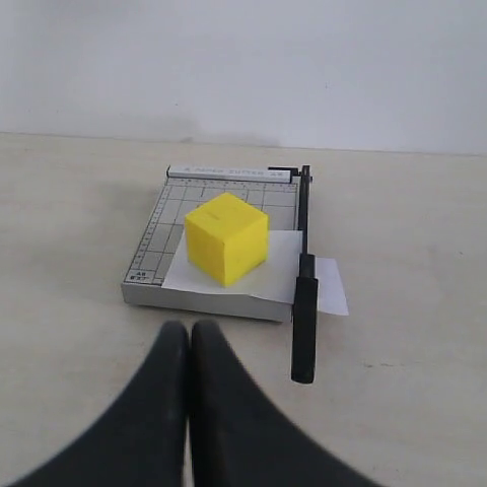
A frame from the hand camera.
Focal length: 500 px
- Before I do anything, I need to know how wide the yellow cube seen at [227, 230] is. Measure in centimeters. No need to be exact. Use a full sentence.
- To fit around the yellow cube seen at [227, 230], the fingers should spread 9 cm.
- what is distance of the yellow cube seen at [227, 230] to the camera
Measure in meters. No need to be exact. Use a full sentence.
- In camera coordinates, the yellow cube seen at [227, 230] has a depth of 0.48 m.
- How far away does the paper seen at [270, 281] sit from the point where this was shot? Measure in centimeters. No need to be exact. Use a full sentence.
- Seen from the camera, the paper seen at [270, 281] lies at a depth of 51 cm.
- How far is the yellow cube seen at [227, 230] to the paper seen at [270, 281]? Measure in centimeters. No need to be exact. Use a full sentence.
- Measured point to point, the yellow cube seen at [227, 230] and the paper seen at [270, 281] are 7 cm apart.
